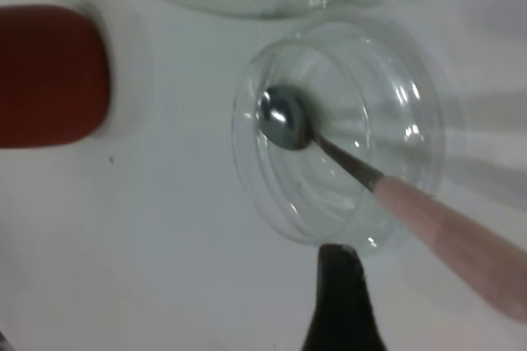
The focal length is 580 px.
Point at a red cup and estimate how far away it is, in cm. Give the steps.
Position in the image: (24, 80)
Edge pixels: (23, 6), (23, 147)
Apparent span = 147 − 6 = 141 px
Physical span ≈ 8.8 cm
Depth = focal length × physical span ÷ apparent span = 580 × 8.8 ÷ 141 = 36.2 cm
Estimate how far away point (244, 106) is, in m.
0.273
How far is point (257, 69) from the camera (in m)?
0.261
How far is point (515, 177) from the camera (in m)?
0.173
